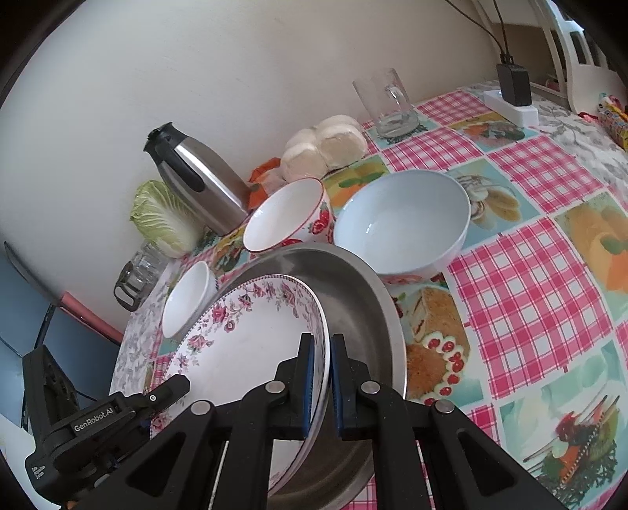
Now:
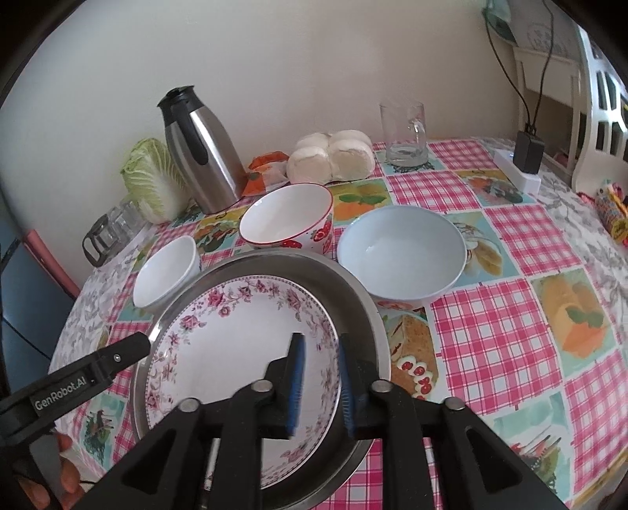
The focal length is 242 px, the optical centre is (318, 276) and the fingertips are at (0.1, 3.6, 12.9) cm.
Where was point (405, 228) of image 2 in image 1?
[402, 196]
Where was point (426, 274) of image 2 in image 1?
[431, 237]
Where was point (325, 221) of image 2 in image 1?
[320, 211]
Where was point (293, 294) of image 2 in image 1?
[286, 288]
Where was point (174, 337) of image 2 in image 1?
[182, 359]
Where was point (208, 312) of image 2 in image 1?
[214, 330]
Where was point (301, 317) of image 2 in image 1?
[297, 311]
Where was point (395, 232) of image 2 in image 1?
[393, 203]
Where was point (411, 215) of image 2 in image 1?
[404, 181]
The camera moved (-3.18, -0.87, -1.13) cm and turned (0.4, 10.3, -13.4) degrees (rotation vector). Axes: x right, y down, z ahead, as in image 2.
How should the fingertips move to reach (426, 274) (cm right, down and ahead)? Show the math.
Match in image 1: (431, 237)
Lens distortion: too large to triangulate
Depth by eye ≈ 20.4 cm
Right of the camera ≈ 9.8 cm
Down from the camera ≈ -0.2 cm
Offset = (right, down, depth) − fingertips = (9.8, -0.2, 20.4) − (0.1, 3.6, 12.9) = (9.7, -3.8, 7.5) cm
Between the fingers? no
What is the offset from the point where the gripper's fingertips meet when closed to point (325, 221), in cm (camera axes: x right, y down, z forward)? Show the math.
Match in image 1: (320, 211)
Lens distortion: small
With the camera's turn undone = (320, 211) rotated by (-0.4, -10.3, 13.4) degrees = (292, 209)
Shift in x = 292 − 325 = -33 px
Pixels from centre = 292 − 318 = -26 px
Depth = (focal length × move right − pixels from centre × move ahead) / shift = (242 × (-3.18) − (-26) × (-1.13)) / (-33) = (-769.56 − 29.38) / (-33) = -798.94 / (-33) = 24.2 cm
Right of the camera = (x − centre x) × depth / focal length = (325 − 318) × 24.2 / 242 = 0.7 cm
Down from the camera = (y − centre y) × depth / focal length = (221 − 276) × 24.2 / 242 = -5.5 cm
Offset = (right, down, depth) − fingertips = (0.7, -5.5, 24.2) − (0.1, 3.6, 12.9) = (0.6, -9.1, 11.3) cm
Between the fingers? no
